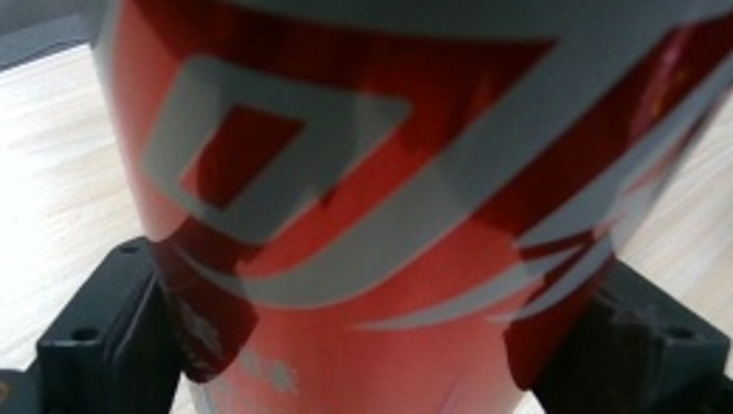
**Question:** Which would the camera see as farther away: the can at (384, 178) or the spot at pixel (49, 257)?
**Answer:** the spot at pixel (49, 257)

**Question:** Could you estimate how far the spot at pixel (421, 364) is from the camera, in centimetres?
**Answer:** approx. 6.5 cm

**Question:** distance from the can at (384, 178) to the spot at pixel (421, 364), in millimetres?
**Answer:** approx. 26 mm

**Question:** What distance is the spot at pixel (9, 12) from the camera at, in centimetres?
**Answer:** approx. 167.3 cm

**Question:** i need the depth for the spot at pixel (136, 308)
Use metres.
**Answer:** approx. 0.077 m

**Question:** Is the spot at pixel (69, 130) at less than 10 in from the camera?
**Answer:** no

